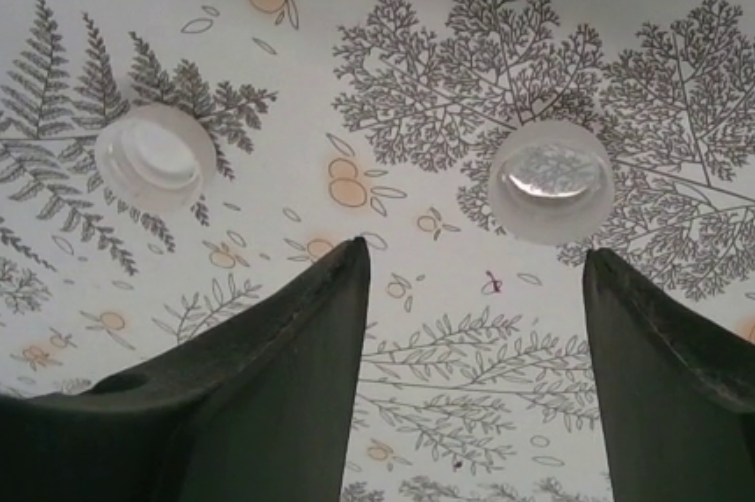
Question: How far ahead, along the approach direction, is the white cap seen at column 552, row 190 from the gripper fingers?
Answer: ~0.038 meters

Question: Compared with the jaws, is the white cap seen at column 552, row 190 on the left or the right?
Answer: right

